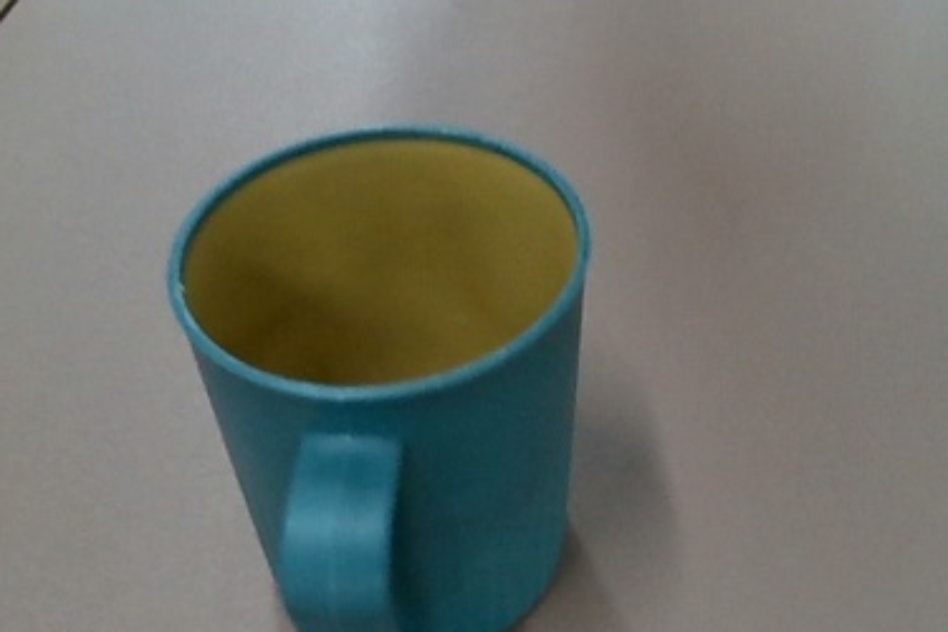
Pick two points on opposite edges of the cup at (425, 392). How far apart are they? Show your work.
Real size: about 11.8 cm
Edge pixels: (334, 135), (509, 626)
Size in pixels = sqrt((509 - 334)^2 + (626 - 135)^2) = 521 px
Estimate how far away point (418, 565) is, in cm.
19.3
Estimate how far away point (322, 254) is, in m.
0.23
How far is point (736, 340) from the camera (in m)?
0.30
